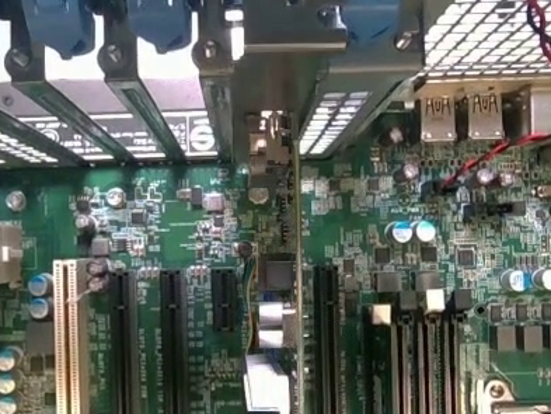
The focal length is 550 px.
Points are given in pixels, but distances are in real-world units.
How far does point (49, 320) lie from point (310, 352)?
0.11 metres

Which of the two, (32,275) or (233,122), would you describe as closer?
(233,122)

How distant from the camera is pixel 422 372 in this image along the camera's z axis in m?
0.22

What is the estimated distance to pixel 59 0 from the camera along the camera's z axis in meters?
0.10

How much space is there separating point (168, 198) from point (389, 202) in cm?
9.0

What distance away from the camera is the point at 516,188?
9.17 inches

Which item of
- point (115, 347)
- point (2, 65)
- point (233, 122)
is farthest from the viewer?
point (115, 347)

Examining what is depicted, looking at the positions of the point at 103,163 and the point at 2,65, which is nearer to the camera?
the point at 2,65

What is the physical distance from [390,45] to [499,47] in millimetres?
67

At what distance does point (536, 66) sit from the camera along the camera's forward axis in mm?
192

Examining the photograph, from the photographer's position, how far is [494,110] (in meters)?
0.22

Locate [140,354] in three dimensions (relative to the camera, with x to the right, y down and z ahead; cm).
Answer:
(-5.5, 6.0, 21.8)

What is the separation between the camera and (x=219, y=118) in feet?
0.52

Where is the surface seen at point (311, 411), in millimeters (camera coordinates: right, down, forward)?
(15, 83, 219)

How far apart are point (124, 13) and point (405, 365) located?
0.550 ft

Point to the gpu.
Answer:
(271, 364)

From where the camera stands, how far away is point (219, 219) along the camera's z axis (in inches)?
8.85

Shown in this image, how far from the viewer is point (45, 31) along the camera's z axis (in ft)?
0.34
